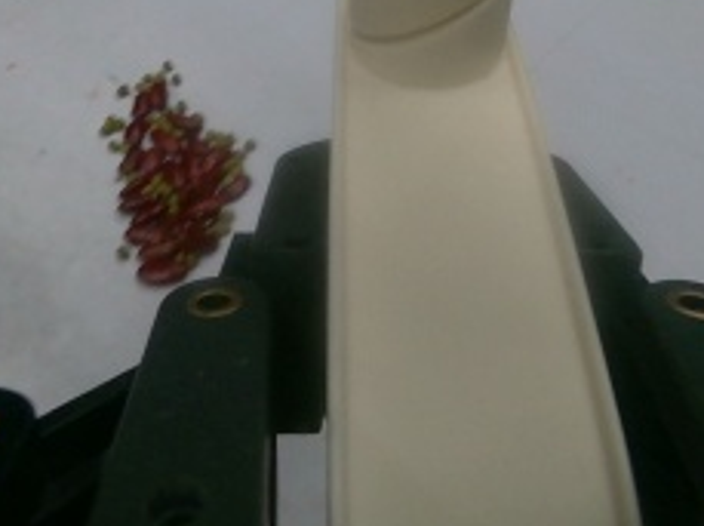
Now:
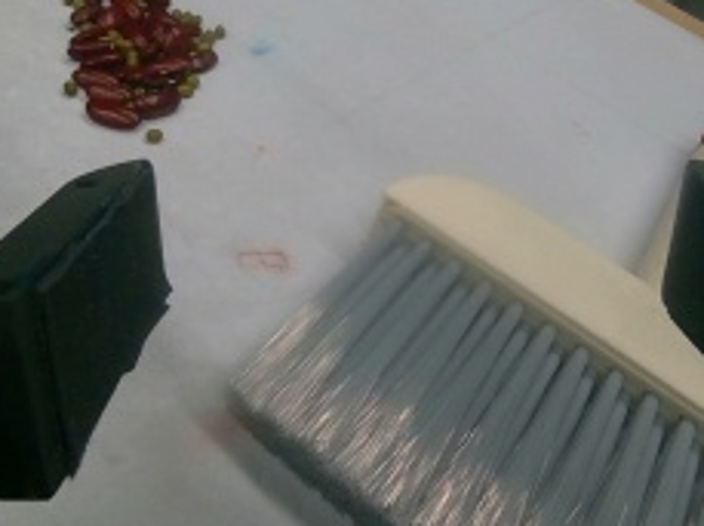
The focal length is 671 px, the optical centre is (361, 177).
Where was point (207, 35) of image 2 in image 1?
[238, 154]
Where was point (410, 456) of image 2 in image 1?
out of view
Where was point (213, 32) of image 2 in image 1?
[243, 148]
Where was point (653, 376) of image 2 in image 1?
hidden
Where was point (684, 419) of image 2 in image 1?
out of view
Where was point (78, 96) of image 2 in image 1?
[131, 258]
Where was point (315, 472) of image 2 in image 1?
out of view
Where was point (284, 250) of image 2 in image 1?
hidden
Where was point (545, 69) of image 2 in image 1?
[587, 101]
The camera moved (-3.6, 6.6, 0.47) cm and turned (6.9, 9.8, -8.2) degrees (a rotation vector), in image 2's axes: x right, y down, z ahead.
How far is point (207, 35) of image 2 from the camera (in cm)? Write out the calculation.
Match in image 1: (238, 154)
Lens distortion: small
Corrected for the turn = (238, 154) rotated by (-6.9, -9.8, 8.2) degrees = (113, 209)
Disparity in y = 209 − 35 = 174 px
Pixels from centre = 209 − 177 = 32 px
Depth = (focal length × move down − pixels from centre × move ahead) / disparity = (671 × 6.6 − 32 × 0.47) / 174 = (4428.6 − 15.04) / 174 = 4413.56 / 174 = 25.4 cm
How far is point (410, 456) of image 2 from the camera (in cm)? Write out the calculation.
Match in image 1: out of view, so can't triangulate
Depth by eye ≈ 14.3 cm
